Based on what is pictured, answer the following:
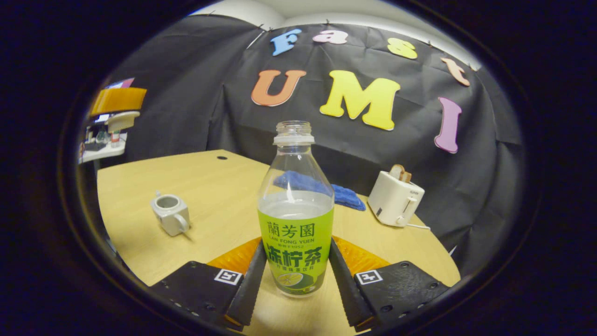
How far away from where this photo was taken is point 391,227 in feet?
1.26

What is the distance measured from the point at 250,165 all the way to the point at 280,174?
68.7cm

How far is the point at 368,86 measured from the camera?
0.55 meters

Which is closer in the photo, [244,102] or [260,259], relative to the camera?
[260,259]

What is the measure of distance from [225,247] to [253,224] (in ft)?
0.32

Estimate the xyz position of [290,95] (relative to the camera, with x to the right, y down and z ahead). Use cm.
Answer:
(-4.8, -47.0, 71.7)

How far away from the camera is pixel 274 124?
0.76m

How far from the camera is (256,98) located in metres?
0.81

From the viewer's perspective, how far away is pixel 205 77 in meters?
0.72

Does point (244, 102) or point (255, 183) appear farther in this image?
point (244, 102)

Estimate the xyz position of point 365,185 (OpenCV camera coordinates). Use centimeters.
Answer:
(29.3, 7.0, 61.2)

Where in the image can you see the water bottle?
(295, 219)

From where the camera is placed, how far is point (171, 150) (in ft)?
2.40

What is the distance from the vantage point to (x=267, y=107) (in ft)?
2.55

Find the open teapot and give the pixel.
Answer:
(170, 219)

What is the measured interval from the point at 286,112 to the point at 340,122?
29.2 centimetres

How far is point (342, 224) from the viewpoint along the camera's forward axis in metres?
0.37

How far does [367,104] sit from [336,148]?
0.920ft
